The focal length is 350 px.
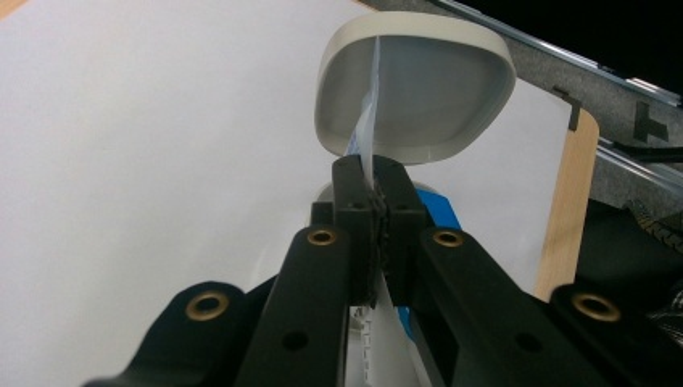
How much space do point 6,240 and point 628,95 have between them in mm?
1680

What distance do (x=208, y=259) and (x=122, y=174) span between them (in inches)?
3.69

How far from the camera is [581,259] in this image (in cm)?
32.1

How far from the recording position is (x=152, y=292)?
23.3 centimetres

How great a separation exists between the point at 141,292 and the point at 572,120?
1.385 feet

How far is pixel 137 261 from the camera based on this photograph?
0.239 metres

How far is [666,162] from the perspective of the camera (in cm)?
110.1

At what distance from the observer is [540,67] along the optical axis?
1250 millimetres

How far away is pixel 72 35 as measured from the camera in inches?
11.99

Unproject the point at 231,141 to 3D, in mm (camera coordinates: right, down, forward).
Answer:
(-91, -43, 287)

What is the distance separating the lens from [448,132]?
0.164 m

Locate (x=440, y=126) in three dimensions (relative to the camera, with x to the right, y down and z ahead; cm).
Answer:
(4.6, -3.1, 16.1)

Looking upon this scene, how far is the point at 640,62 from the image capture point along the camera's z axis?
1.149m

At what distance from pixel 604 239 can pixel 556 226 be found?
0.058 metres

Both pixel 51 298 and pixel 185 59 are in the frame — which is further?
pixel 185 59

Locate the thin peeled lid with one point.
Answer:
(366, 121)

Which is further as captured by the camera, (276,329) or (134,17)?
(134,17)
